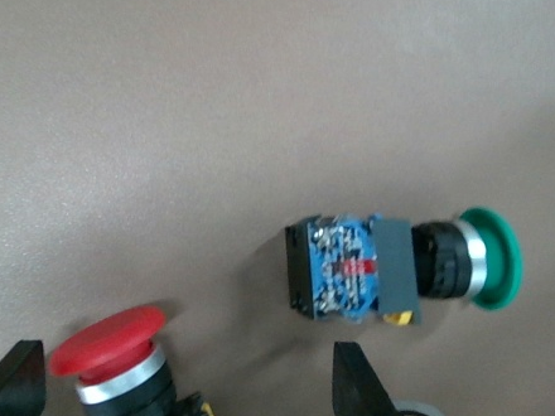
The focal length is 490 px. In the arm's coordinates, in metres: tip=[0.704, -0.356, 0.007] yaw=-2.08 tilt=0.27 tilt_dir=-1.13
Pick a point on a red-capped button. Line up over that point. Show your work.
Red-capped button: at (115, 344)
Where the gripper would land: (185, 341)
Error right in the picture ~ -0.024 m
Error up in the picture ~ 0.006 m
Picture right, in the arm's axes = (cos(yaw), sin(yaw)) = (cos(-2.08), sin(-2.08)) = (-0.487, -0.873)
Picture up, in the arm's axes = (-sin(yaw), cos(yaw)) = (0.873, -0.487)
Move = error right * picture right + error up * picture up = -0.024 * (-0.487, -0.873) + 0.006 * (0.873, -0.487) = (0.017, 0.018) m
Goal = tip + move = (0.704, -0.356) + (0.017, 0.018) = (0.721, -0.338) m
Length of the move = sqrt(0.017**2 + 0.018**2) = 0.025 m
Lined up before moving (within 0.02 m)? 0.025 >= 0.02, so no
